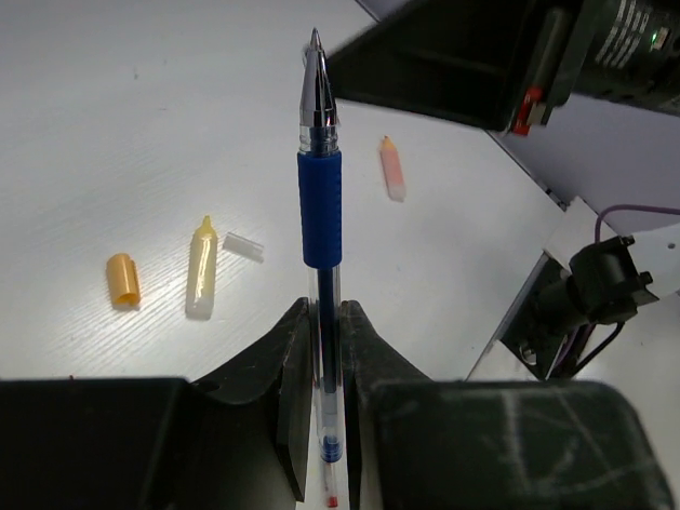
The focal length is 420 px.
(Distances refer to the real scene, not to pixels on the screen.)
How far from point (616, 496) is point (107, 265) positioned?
39.9 cm

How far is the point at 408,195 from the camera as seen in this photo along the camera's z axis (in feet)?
1.880

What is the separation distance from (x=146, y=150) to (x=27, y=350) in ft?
0.720

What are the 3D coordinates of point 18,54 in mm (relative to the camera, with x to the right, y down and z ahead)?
(-322, -201, 427)

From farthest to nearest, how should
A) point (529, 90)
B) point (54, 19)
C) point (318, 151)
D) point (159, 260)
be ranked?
1. point (54, 19)
2. point (159, 260)
3. point (529, 90)
4. point (318, 151)

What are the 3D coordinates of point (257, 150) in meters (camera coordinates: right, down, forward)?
(-0.096, -0.122, 0.499)

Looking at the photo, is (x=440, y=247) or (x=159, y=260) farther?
(x=440, y=247)

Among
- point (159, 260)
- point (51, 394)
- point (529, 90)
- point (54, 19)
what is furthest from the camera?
point (54, 19)

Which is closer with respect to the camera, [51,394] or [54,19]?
[51,394]

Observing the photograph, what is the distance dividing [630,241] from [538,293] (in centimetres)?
14.4

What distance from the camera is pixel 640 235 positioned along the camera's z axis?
0.446 metres

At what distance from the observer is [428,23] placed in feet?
0.594

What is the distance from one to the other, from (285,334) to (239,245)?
0.339 meters

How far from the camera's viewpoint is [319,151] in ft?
0.311

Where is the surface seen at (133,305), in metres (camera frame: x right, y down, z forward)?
(-0.178, 0.043, 0.363)

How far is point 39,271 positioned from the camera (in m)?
0.345

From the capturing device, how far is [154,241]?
1.301 ft

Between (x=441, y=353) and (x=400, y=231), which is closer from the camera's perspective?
(x=441, y=353)

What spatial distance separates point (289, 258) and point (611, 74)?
0.325 metres

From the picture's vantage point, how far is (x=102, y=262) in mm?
369

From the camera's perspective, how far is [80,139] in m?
0.413

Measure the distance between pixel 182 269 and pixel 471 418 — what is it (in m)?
0.397

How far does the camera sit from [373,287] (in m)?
0.477
